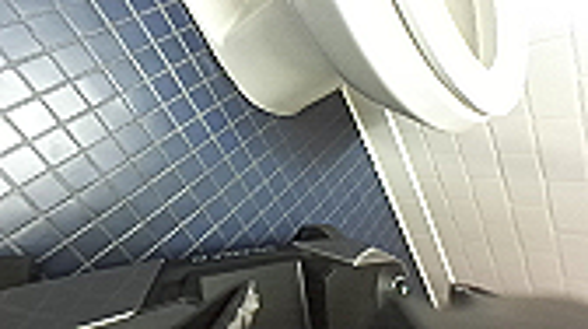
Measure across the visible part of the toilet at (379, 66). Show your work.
True span ~ 53.4 cm
Edges: (222, 66), (523, 66)
Span in pixels = 523 - 222 = 301 px
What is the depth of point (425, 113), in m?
0.419
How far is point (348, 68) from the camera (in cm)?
41.2
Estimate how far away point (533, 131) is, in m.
0.657
